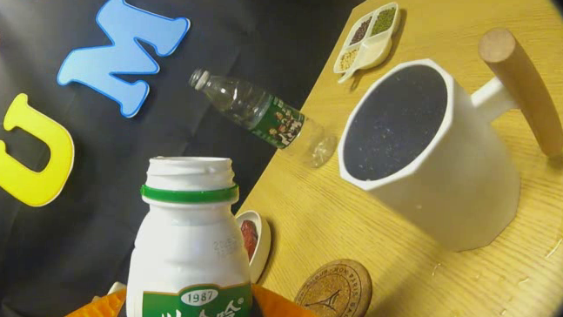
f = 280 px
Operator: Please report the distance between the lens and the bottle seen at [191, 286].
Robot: 9 cm
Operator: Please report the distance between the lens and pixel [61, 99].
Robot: 60 cm
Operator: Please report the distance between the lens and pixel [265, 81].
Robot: 75 cm
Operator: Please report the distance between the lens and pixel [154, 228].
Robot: 9 cm
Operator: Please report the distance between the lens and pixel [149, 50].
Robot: 66 cm
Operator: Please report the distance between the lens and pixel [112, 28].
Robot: 63 cm
